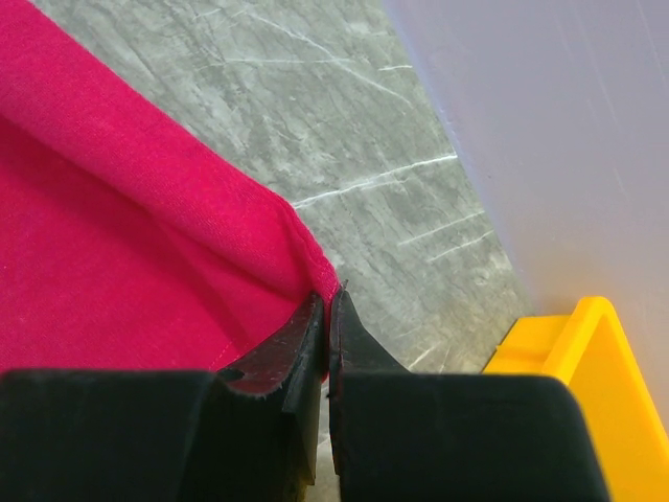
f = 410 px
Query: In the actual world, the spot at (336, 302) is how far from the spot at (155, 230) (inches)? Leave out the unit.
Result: 3.6
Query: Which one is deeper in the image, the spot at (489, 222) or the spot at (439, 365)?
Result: spot at (489, 222)
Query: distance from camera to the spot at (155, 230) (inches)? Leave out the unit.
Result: 6.8
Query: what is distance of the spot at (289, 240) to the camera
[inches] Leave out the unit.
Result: 6.7
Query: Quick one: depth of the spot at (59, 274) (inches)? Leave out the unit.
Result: 5.9
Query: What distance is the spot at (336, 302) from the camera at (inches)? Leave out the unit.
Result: 5.1
